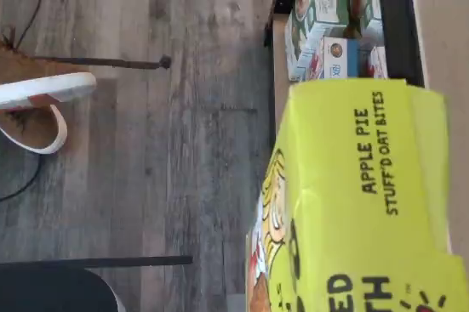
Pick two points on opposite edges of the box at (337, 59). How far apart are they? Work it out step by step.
Actual span ≈ 8.9 cm
Opposite edges: (311, 59), (357, 59)
Apparent span = 357 − 311 = 46 px
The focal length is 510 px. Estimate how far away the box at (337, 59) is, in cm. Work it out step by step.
Depth = focal length × actual span / apparent span = 510 × 8.9 / 46 = 98.7 cm
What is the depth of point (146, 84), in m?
1.185
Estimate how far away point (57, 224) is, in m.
1.066
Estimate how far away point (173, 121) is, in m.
1.162
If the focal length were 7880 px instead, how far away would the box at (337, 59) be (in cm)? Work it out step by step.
Depth = focal length × actual span / apparent span = 7880 × 8.9 / 46 = 1524.6 cm
